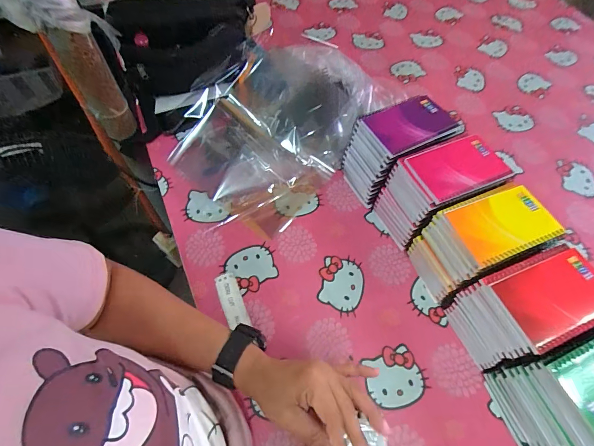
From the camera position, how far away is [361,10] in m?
0.906

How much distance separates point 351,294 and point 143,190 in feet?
1.908

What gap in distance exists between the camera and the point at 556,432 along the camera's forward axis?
0.351 metres

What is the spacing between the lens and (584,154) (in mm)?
656

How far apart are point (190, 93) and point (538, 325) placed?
0.698m

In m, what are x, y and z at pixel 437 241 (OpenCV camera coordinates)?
(0.196, 0.025, 0.457)

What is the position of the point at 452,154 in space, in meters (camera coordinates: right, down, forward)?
(0.226, -0.100, 0.476)

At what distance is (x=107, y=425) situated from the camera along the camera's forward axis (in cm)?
19.6

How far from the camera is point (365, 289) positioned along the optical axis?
0.512 meters

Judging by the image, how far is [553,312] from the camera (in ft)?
1.205

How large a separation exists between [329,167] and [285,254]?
0.636 feet

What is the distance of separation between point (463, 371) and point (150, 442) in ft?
1.342

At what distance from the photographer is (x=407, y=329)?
1.573 ft

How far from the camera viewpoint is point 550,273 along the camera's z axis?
0.391 m

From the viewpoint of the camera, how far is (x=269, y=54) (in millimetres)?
692

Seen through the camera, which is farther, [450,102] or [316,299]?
[450,102]

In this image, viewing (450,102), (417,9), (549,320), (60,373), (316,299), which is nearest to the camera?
(60,373)

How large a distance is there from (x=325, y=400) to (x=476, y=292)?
23.4cm

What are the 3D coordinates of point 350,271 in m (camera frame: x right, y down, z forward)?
(0.086, 0.077, 0.523)

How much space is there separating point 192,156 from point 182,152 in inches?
1.07

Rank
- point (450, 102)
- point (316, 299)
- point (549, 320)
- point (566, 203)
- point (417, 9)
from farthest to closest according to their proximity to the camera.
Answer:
point (417, 9) → point (450, 102) → point (566, 203) → point (316, 299) → point (549, 320)

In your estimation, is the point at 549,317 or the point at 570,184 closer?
the point at 549,317

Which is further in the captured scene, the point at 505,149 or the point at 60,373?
the point at 505,149
